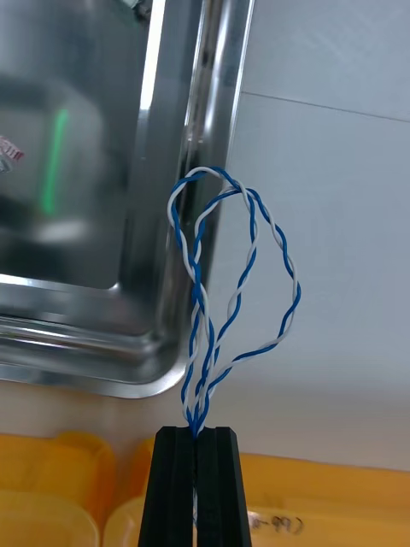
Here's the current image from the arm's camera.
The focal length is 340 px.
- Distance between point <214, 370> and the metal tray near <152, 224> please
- 109 mm.
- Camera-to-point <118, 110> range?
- 209 mm.
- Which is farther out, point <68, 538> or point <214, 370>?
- Point <214, 370>.
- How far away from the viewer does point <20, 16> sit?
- 200 mm.
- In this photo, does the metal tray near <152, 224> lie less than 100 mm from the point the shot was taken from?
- No.
